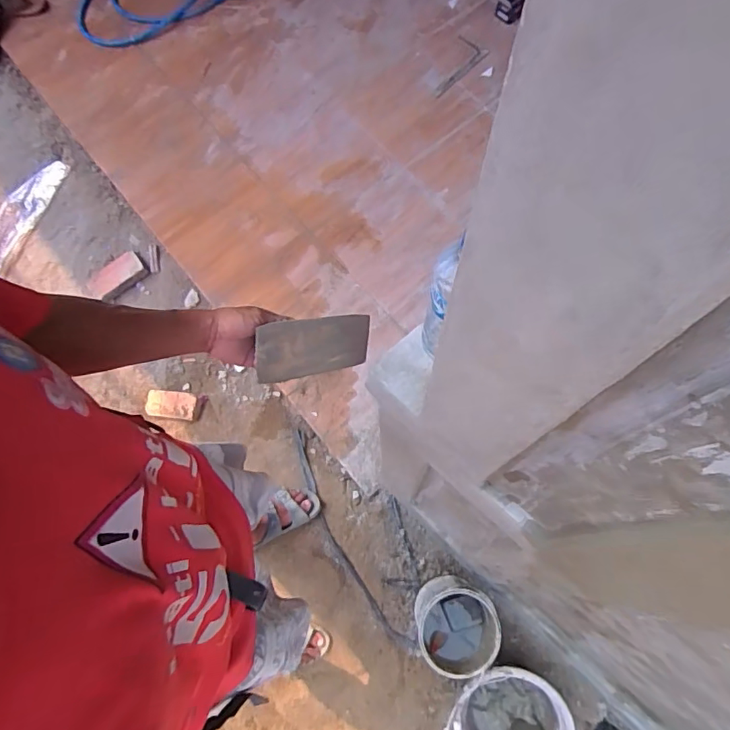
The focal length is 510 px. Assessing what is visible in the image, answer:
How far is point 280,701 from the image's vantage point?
1.19m

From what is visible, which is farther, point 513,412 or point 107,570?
point 513,412

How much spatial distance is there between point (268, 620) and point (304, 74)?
1703mm

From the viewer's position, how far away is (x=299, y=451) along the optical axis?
139.4cm

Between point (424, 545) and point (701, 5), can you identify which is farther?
point (424, 545)

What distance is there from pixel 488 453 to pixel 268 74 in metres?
1.72

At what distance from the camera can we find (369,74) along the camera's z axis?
177.9 cm

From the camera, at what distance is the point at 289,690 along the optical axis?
1214 millimetres

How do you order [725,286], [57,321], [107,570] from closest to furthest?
[725,286] → [107,570] → [57,321]

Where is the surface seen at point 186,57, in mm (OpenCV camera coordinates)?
(-613, -1058, 1781)

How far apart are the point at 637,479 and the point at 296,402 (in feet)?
3.82

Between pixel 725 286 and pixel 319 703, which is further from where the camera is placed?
pixel 319 703

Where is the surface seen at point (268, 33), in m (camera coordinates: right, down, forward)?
(-0.333, -1.154, 1.797)

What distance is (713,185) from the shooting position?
0.15 meters

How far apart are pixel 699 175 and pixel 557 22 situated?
61mm

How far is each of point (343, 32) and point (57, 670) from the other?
6.715 feet

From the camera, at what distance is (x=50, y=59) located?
1789mm

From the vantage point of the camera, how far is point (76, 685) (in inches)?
8.90

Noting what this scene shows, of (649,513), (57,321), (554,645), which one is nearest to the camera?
(649,513)

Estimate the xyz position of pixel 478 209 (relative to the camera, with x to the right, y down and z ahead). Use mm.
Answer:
(53, -72, 237)

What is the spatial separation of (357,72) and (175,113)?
0.63 meters

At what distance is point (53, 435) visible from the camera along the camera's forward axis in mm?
269

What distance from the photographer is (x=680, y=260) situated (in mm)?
172
